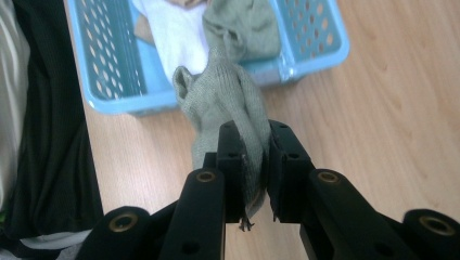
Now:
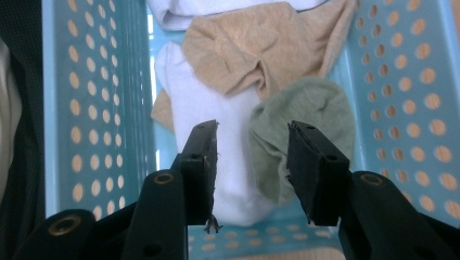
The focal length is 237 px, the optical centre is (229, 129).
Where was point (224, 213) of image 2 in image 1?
hidden
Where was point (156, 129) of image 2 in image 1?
[139, 44]
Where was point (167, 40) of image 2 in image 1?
out of view
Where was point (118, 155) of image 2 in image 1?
[114, 55]
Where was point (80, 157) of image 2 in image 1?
[91, 34]
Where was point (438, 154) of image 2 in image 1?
[319, 11]
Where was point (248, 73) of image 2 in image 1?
out of view
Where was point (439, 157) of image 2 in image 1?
[320, 13]
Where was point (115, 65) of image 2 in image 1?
out of view
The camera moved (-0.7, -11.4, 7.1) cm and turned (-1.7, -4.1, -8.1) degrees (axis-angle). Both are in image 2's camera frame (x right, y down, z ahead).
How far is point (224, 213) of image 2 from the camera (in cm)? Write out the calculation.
Same point in image 1: hidden, so can't triangulate
Estimated depth ≈ 16.9 cm
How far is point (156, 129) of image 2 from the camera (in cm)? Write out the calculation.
Same point in image 1: (139, 44)
Lens distortion: small
Corrected for the turn = (139, 44) rotated by (1.7, 4.1, 8.1) degrees = (170, 27)
Shift in y = 27 - 129 = -102 px
Pixels from centre = 27 - 129 = -102 px
Depth = (focal length × move down - pixels from centre × move ahead) / shift = (237 × (-11.4) - (-102) × 7.1) / (-102) = (-2701.8 - (-724.2)) / (-102) = -1977.6 / (-102) = 19.4 cm
